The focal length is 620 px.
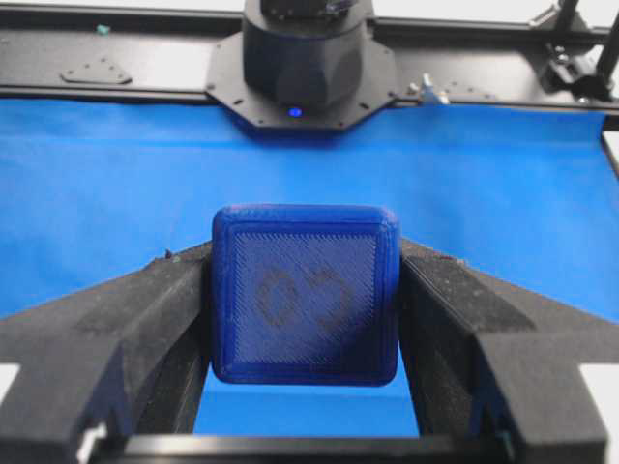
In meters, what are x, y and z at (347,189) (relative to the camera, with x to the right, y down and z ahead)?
(0.044, -0.035, 0.572)

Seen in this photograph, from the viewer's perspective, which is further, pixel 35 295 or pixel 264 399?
pixel 35 295

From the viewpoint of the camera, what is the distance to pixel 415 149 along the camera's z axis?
613 mm

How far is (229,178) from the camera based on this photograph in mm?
575

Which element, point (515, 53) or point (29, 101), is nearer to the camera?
point (29, 101)

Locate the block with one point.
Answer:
[305, 295]

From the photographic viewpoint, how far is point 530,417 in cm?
8.6

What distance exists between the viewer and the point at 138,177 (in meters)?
0.571

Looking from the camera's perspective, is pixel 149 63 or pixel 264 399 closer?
pixel 264 399

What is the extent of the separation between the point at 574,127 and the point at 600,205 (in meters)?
0.098

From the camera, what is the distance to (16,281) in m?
0.489

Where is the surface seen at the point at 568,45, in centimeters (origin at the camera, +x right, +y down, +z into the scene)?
(33.2, -22.6, 75.8)

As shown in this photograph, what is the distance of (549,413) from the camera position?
8.7 cm

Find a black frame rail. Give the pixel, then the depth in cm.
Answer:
(117, 58), 70.1 cm

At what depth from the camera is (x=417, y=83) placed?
0.691 m

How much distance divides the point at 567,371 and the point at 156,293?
0.235 ft

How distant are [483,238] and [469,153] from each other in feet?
0.369

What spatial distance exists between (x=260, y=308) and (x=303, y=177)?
17.87 inches

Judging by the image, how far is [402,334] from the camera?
0.149 metres
